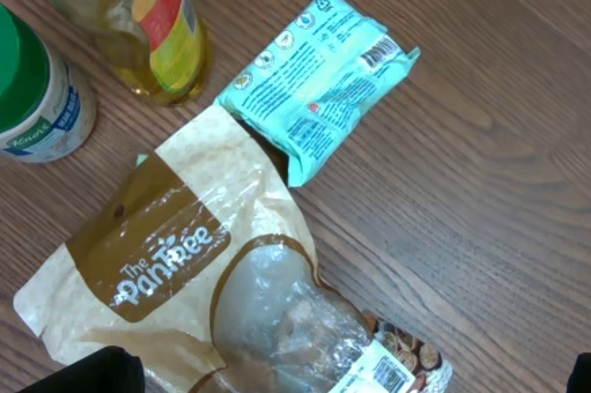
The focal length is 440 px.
Question: Verify: TCP axis passes within 0.02 m of the teal packet at 303,93.
Answer: no

Question: Along the viewing direction, how far away is the teal packet at 303,93? Reply in plain English.
Answer: Roughly 0.272 m from the viewpoint.

Question: What's the distance to the white barcode label at 372,386 from the camera position? Reply in plain English.
Answer: Maybe 0.252 m.

Question: Which direction, left or right, aligns the end effector with the white barcode label at 372,386? Reply in plain English.
Answer: From what I can see, right.

